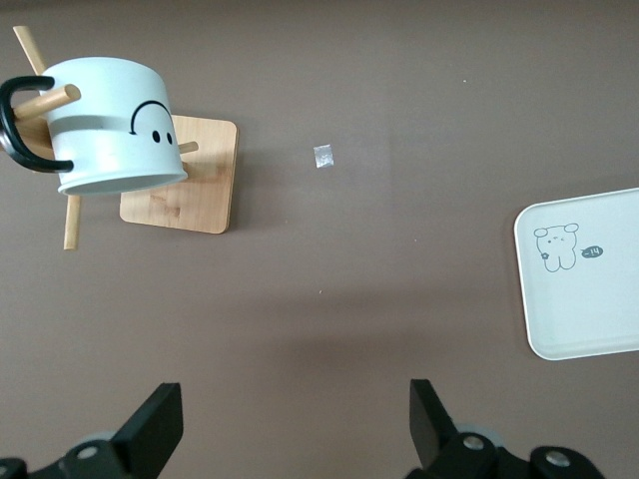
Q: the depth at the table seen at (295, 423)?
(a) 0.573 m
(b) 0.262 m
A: (a)
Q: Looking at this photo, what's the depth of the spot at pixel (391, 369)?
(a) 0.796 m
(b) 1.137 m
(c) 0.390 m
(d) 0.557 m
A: (d)
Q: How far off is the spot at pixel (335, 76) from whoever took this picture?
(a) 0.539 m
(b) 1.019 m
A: (a)
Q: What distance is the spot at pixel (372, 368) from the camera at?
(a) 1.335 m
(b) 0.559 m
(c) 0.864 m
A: (b)
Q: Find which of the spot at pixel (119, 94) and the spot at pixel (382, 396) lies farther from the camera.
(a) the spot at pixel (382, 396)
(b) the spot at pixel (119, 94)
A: (a)
